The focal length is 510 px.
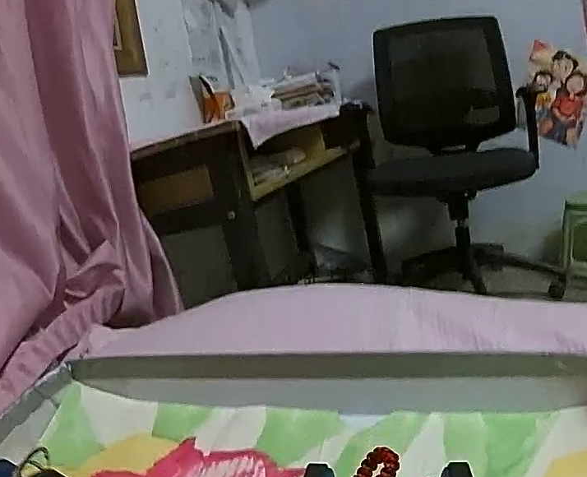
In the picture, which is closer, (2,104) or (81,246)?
(2,104)

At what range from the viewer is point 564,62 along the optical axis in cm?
162.3

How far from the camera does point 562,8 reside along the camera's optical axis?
1.57 meters

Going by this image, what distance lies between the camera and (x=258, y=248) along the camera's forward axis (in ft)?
3.08

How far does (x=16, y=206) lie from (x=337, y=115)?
1.00m

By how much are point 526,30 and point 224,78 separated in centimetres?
109.5

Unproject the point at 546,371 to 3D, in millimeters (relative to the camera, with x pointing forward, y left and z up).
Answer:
(228, -128, -64)

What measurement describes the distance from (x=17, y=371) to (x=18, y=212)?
0.24 metres

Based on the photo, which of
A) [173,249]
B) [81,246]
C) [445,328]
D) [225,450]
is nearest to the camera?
[225,450]

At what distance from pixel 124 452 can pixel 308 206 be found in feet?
6.03

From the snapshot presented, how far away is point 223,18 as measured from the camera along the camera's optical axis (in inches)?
68.37

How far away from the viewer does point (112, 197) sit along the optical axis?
0.89m

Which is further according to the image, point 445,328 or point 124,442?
point 445,328

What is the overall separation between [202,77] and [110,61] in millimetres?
606

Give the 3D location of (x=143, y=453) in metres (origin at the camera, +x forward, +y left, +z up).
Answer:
(0.251, 0.086, -0.112)

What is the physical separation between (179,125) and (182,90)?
12.1 cm

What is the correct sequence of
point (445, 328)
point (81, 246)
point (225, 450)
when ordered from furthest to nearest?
point (81, 246)
point (445, 328)
point (225, 450)

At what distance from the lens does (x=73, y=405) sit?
0.29 metres

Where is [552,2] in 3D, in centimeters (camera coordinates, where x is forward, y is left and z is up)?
(157.6, -89.5, 94.5)

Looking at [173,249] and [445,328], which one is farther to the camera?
[173,249]

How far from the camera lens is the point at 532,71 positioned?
1676 millimetres

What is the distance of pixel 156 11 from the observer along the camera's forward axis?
1364 millimetres

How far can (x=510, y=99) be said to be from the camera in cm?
153.8
